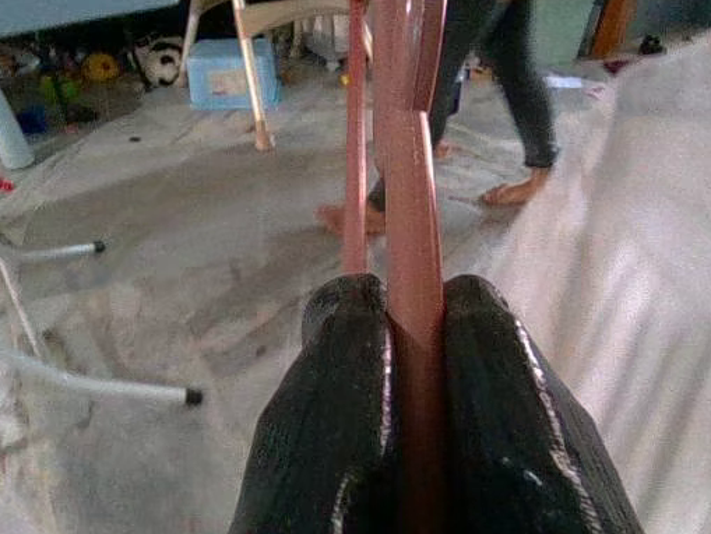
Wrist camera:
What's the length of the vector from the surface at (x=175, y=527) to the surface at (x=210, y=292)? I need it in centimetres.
49.9
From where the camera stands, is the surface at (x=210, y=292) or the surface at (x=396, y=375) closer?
surface at (x=396, y=375)
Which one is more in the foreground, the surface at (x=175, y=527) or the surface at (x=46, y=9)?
surface at (x=46, y=9)
